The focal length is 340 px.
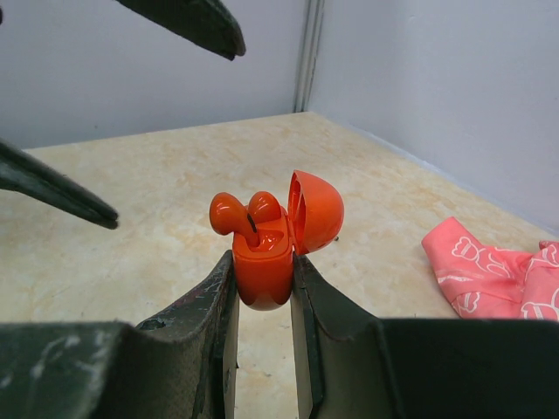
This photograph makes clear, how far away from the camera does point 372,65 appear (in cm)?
75.0

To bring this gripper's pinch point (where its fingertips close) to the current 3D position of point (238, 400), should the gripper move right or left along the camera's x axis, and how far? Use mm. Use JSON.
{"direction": "left", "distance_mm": 29}

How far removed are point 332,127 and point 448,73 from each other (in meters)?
0.277

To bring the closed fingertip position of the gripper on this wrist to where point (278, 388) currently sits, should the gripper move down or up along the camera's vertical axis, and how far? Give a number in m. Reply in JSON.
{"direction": "down", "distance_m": 0.128}

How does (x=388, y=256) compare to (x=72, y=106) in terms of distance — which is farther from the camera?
(x=72, y=106)

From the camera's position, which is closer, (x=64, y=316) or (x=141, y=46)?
(x=64, y=316)

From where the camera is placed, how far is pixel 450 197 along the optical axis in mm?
597

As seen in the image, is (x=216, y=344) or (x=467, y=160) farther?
(x=467, y=160)

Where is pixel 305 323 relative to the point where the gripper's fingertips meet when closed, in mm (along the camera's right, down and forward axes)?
(10, 8, -62)

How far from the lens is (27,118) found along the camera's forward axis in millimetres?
611

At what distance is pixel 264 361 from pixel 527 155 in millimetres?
529

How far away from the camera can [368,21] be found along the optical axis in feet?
2.385

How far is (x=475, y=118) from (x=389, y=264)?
352 mm

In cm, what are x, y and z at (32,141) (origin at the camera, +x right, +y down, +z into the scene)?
(-46.2, -13.2, 63.4)

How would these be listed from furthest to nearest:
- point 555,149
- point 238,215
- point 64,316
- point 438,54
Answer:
point 438,54 → point 555,149 → point 64,316 → point 238,215

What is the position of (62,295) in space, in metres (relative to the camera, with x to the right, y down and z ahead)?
(-0.217, 0.083, 0.338)

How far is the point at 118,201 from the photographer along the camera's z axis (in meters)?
0.481

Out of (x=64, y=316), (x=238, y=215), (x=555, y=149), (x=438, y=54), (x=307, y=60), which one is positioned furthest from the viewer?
(x=307, y=60)

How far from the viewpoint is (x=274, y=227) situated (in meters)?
0.125

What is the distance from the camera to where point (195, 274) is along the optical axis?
0.382 m

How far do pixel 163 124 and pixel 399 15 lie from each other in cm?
53.9

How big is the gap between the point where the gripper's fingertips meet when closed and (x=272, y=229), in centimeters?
2.9

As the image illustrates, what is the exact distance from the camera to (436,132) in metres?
0.668

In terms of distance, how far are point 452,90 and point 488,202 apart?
213 millimetres

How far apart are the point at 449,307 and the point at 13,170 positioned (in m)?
0.411

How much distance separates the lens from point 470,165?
0.629 metres

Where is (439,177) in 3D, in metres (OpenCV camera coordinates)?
(0.311, -0.067, 0.660)
